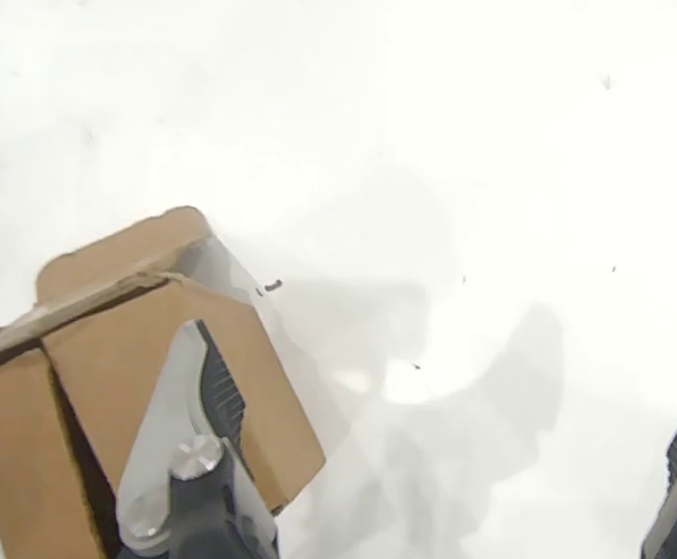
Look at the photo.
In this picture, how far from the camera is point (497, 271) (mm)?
239 mm.
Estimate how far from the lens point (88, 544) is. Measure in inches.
5.8 in.
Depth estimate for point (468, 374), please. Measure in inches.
9.1 in.
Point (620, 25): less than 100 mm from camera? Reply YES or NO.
NO.
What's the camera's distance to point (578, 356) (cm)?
22.7 cm.
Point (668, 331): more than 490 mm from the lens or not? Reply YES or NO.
NO.
